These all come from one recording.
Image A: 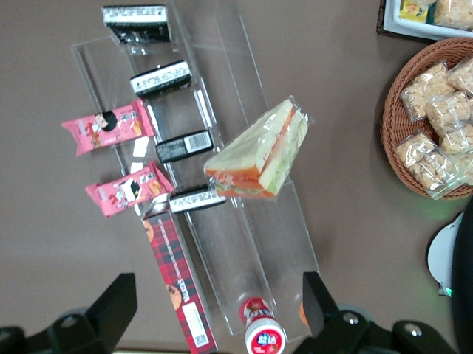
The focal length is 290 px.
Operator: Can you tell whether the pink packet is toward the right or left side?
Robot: left
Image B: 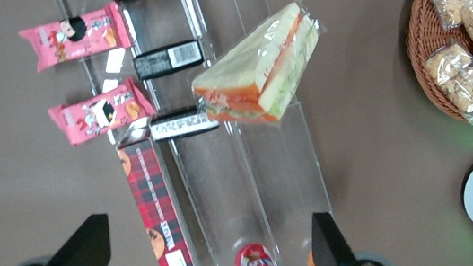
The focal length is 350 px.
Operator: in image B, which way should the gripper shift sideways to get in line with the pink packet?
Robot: left
